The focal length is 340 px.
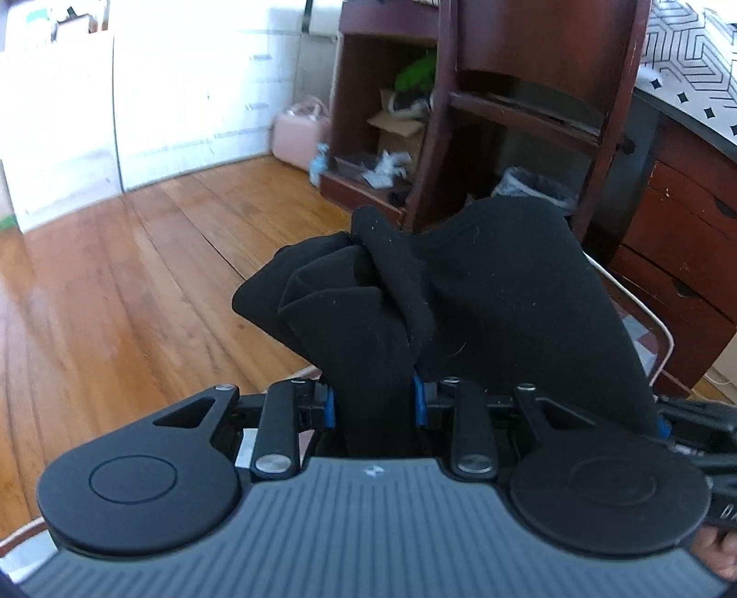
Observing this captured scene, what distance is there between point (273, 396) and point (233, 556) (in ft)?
0.172

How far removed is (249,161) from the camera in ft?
4.402

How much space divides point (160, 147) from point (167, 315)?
0.840 meters

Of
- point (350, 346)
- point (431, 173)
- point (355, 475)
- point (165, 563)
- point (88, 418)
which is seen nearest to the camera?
point (165, 563)

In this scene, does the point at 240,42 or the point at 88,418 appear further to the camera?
the point at 240,42

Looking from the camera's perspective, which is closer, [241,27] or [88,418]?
[88,418]

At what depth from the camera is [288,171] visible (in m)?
1.292

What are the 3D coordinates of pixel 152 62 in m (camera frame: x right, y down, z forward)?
(-0.789, -0.871, 0.826)

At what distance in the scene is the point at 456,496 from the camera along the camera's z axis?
56 mm

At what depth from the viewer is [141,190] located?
105.7 cm

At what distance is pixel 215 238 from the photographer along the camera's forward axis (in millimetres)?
861

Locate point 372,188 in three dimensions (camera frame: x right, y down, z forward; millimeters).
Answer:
(7, -365, 1056)

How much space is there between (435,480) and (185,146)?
144.7 cm

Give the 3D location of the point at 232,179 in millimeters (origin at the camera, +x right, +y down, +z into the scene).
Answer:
(-527, -474, 1185)

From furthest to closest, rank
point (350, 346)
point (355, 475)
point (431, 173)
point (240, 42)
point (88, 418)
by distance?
1. point (240, 42)
2. point (431, 173)
3. point (88, 418)
4. point (350, 346)
5. point (355, 475)

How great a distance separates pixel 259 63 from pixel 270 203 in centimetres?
69.3

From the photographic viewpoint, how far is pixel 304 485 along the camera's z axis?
60 millimetres

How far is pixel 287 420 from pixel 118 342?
687 millimetres

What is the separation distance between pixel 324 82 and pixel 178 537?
67.67 inches

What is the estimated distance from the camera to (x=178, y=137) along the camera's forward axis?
107.8cm

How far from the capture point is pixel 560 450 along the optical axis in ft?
0.210

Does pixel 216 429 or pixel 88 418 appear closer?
pixel 216 429

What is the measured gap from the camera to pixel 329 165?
45.00 inches
